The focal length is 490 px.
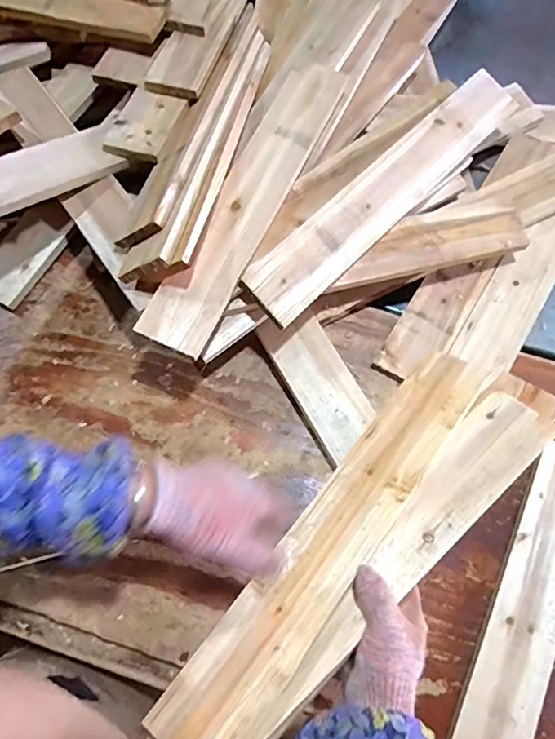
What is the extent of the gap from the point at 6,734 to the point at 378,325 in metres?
0.578

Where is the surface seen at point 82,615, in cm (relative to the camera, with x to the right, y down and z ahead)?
(-22.6, 28.4, 57.1)

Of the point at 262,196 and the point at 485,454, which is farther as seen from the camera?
the point at 262,196

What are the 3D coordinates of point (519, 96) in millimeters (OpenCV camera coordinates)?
(377, -425, 770)

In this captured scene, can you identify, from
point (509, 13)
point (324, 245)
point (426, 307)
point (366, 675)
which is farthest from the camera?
point (509, 13)

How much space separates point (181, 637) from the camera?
1.834 feet

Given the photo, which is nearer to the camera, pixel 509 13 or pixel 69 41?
pixel 69 41

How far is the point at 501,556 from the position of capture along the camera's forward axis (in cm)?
59.6

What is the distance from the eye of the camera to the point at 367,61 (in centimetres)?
75.2

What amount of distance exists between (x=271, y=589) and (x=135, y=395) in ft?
1.023

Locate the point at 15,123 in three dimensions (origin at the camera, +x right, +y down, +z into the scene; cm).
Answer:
(-33.7, -31.6, 63.4)

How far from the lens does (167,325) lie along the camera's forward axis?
0.559 m

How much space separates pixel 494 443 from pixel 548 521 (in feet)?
0.502

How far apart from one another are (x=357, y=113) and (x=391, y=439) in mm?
494

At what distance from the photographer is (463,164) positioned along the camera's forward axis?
2.342 feet

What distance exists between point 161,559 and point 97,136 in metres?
0.554

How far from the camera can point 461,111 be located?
26.97 inches

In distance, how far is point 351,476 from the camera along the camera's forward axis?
52.5 cm

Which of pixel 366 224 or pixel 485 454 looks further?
pixel 366 224

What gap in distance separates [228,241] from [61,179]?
0.762 ft

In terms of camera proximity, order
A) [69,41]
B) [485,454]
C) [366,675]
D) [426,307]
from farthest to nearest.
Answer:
[69,41] > [426,307] > [485,454] > [366,675]

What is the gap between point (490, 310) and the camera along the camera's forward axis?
674mm

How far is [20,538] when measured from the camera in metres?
0.390
